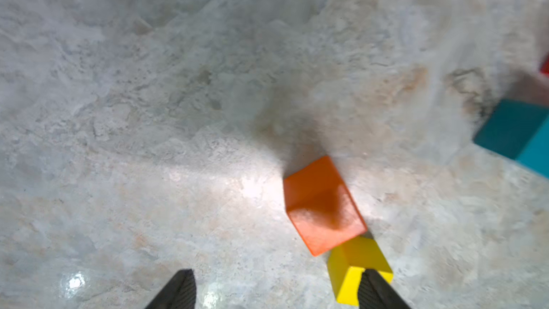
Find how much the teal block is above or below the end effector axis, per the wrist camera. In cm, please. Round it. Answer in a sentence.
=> In gripper coordinates, the vertical delta from the gripper's pointing axis to the teal block is 4 centimeters up.
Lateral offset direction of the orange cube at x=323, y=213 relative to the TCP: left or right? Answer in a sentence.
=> With the gripper as reference, the orange cube at x=323, y=213 sits to the right.
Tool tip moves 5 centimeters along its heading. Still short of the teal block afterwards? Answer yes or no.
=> no
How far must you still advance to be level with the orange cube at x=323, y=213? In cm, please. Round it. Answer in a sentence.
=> Counting only the direction the gripper points, the orange cube at x=323, y=213 is ahead of the jaw tips by 2 centimeters.
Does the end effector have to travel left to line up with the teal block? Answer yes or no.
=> no
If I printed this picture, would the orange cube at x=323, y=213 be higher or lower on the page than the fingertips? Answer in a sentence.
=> The orange cube at x=323, y=213 is higher in the picture.
